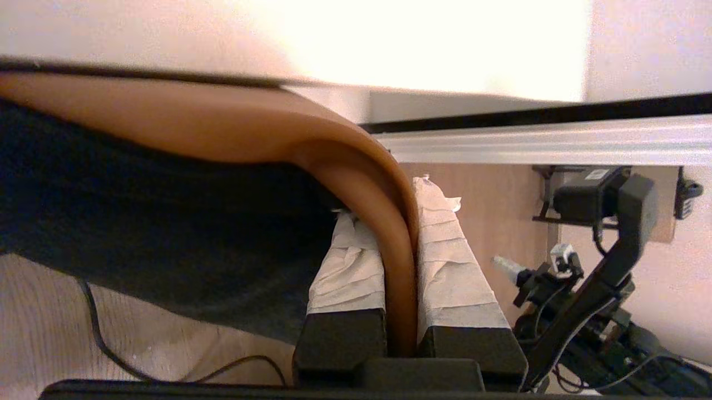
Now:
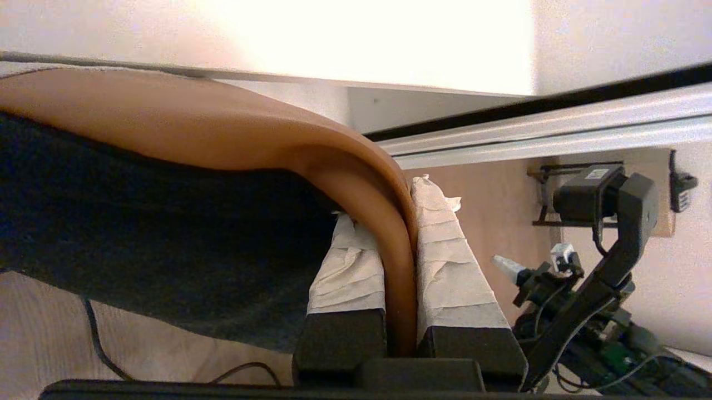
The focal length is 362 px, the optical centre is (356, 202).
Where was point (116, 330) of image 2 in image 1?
[117, 318]
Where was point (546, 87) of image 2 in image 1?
[594, 94]
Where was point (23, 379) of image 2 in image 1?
[18, 369]
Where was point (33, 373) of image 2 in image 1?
[29, 362]
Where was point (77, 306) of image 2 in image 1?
[76, 292]
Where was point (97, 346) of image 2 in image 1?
[96, 335]
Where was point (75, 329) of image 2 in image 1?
[74, 317]
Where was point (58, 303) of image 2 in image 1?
[56, 289]
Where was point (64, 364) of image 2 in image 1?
[62, 354]
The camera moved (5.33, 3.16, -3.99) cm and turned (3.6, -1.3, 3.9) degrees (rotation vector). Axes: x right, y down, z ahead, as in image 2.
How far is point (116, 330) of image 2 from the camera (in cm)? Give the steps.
In image 1: (117, 318)
Lens distortion: small
With the camera's turn undone = (117, 318) rotated by (-3.6, 1.3, -3.9) degrees = (132, 358)
Parallax in y = 358 - 330 = 28 px
Pixels from centre = 358 - 202 = 156 px
Depth = (focal length * move down - pixels from centre * move ahead) / parallax = (362 * 3.16 - 156 * (-3.99)) / 28 = (1143.92 - (-622.44)) / 28 = 1766.36 / 28 = 63.1 cm
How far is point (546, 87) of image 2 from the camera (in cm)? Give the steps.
In image 1: (594, 94)
Lens distortion: small
With the camera's turn undone = (594, 94) rotated by (-3.6, 1.3, -3.9) degrees = (594, 101)
Parallax in x = 594 - 546 = 48 px
Pixels from centre = 594 - 356 = 238 px
Depth = (focal length * move right - pixels from centre * move ahead) / parallax = (362 * 5.33 - 238 * (-3.99)) / 48 = (1929.46 - (-949.62)) / 48 = 2879.08 / 48 = 60.0 cm
